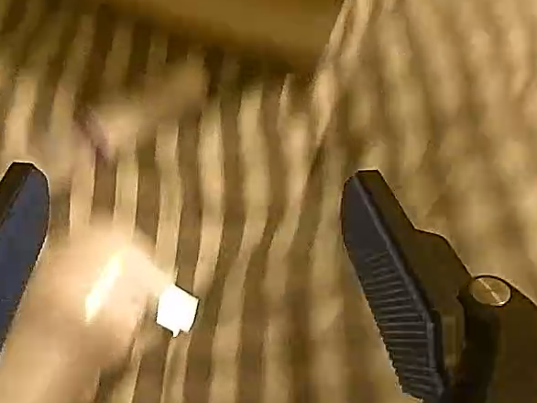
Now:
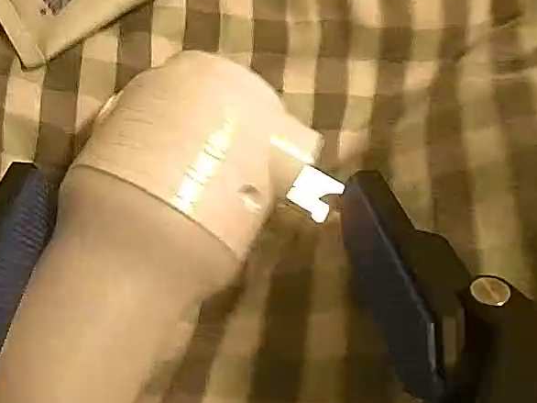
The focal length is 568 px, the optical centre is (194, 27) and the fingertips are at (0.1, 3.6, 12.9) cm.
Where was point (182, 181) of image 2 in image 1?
[90, 294]
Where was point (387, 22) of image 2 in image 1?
[228, 199]
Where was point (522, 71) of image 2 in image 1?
[314, 234]
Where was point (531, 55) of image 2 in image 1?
[325, 223]
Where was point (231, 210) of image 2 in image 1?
[112, 318]
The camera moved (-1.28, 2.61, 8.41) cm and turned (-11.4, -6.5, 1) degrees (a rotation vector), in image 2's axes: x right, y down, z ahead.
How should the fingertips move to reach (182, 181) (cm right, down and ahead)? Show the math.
Match in image 1: (90, 294)
Lens distortion: too large to triangulate
Estimated depth ~ 10.8 cm
Right of the camera = (x - centre x) * depth / focal length = (182 - 194) * 10.8 / 568 = -0.2 cm
Down from the camera = (y - centre y) * depth / focal length = (181 - 27) * 10.8 / 568 = 2.9 cm
From the fingertips = (right, down, depth) - fingertips = (-0.2, 2.9, 10.8) - (0.1, 3.6, 12.9) = (-0.3, -0.7, -2.1) cm
Would the fingertips close on that exact spot? maybe
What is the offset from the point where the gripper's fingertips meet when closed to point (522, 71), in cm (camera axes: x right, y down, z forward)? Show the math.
Match in image 1: (314, 234)
Lens distortion: too large to triangulate
Estimated depth ~ 12.8 cm
Right of the camera ~ 8.4 cm
Down from the camera ~ 1.1 cm
From the fingertips = (right, down, depth) - fingertips = (8.4, 1.1, 12.8) - (0.1, 3.6, 12.9) = (8.3, -2.5, -0.1) cm
Would the fingertips close on that exact spot? no
